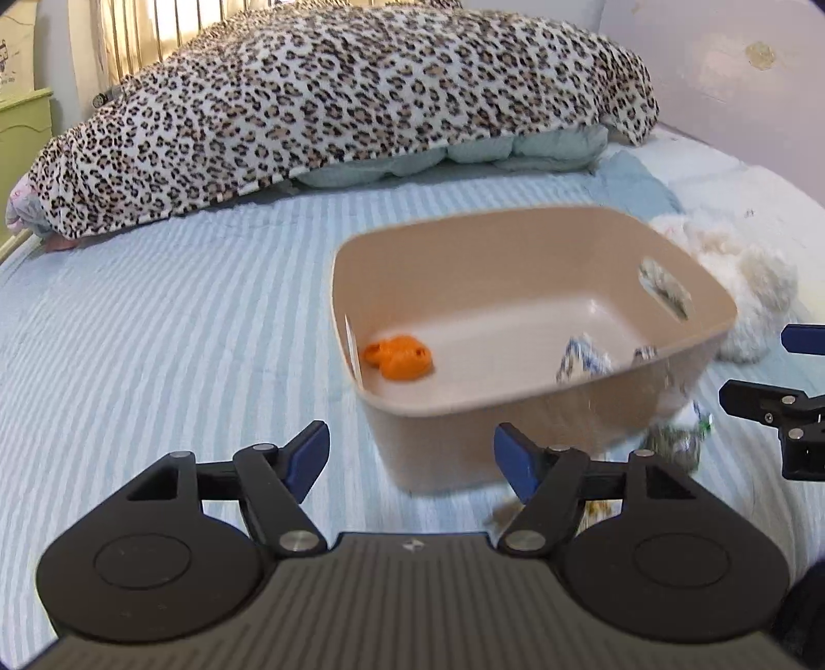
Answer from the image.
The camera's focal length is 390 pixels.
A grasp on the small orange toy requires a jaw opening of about 6 centimetres.
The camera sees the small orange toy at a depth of 33 centimetres.
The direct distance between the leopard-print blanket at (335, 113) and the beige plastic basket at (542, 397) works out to 60 centimetres.
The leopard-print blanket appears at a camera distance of 57 centimetres.
